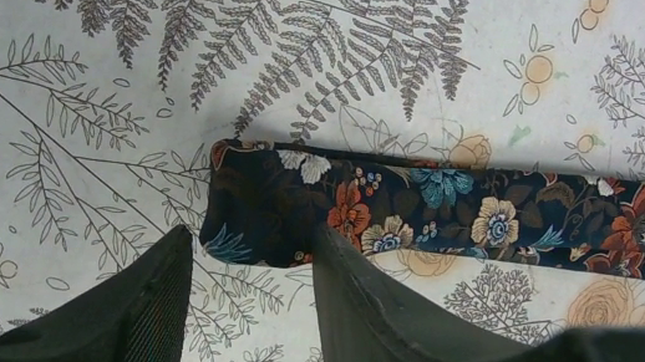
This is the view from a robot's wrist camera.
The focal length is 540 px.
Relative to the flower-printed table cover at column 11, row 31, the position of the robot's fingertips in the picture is lower.
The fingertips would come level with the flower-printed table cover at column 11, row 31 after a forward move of 54 mm.
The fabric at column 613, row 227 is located 170 mm from the end effector's fingertips.
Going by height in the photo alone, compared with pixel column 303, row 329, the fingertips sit higher.
